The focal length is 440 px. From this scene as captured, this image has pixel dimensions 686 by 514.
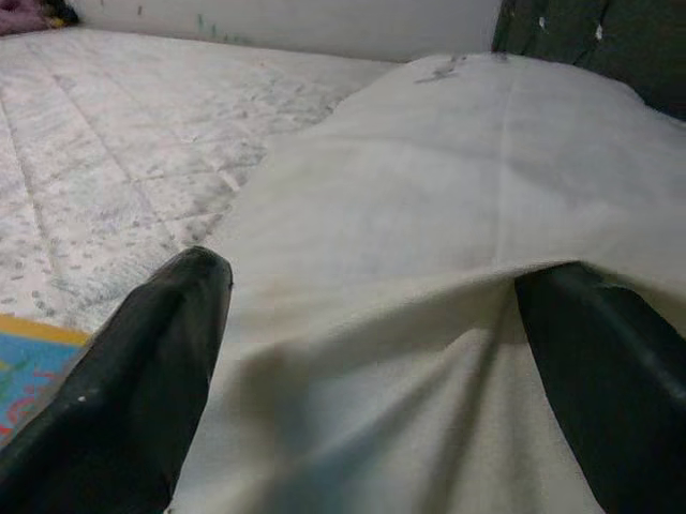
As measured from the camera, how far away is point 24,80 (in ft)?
2.688

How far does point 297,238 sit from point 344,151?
0.073 metres

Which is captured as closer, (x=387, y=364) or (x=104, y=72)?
(x=387, y=364)

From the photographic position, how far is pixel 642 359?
6.3 cm

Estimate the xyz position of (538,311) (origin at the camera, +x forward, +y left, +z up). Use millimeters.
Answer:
(93, -42, -12)

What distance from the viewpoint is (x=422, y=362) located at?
103 millimetres

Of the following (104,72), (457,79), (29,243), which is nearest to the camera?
(457,79)

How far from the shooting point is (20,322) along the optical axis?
1.019 ft

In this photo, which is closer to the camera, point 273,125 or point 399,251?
point 399,251

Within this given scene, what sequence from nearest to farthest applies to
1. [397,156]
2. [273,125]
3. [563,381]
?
[563,381], [397,156], [273,125]

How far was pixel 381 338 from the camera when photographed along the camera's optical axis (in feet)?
0.345

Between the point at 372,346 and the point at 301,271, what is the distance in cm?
4.9

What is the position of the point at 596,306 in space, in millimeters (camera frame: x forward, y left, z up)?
(73, -42, -9)

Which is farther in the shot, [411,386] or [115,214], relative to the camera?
[115,214]

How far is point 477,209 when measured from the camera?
0.478 ft

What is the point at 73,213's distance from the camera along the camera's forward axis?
0.441 metres

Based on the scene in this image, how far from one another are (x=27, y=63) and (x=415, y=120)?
3.431 ft

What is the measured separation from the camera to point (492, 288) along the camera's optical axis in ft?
0.329

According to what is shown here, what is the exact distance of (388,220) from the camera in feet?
0.512

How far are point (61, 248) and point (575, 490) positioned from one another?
0.430 metres

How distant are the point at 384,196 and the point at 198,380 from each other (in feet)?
0.355

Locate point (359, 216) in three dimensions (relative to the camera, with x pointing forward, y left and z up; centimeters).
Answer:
(16.3, -0.6, 1.4)

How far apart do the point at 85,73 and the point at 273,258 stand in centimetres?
97.1
